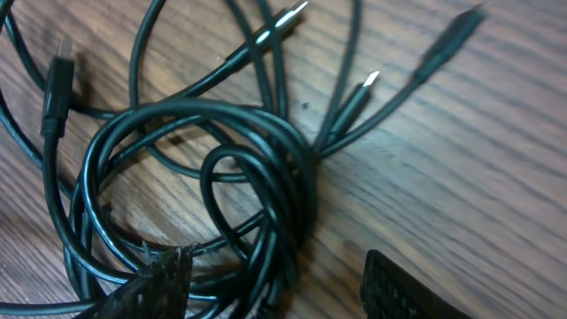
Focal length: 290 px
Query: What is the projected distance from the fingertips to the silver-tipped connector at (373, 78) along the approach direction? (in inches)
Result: 2.2 in
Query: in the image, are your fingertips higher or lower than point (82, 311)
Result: higher
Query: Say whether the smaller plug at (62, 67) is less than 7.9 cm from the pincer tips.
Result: no
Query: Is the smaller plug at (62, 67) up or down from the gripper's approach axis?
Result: up
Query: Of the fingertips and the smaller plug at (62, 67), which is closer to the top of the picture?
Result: the smaller plug at (62, 67)
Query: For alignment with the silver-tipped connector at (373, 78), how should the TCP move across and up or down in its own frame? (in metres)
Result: right 0.040 m, up 0.051 m
